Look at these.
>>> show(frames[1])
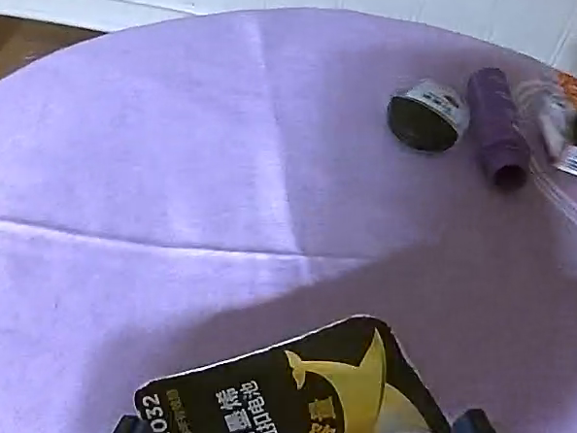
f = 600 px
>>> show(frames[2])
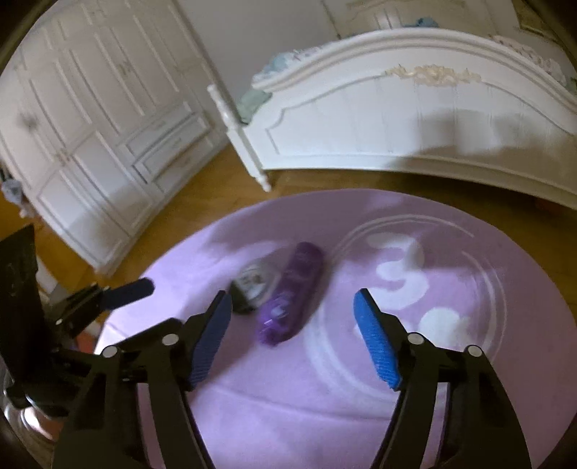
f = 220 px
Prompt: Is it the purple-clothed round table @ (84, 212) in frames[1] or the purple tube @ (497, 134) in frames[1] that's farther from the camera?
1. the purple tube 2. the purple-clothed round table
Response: 1

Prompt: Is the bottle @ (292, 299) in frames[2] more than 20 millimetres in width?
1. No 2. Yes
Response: 2

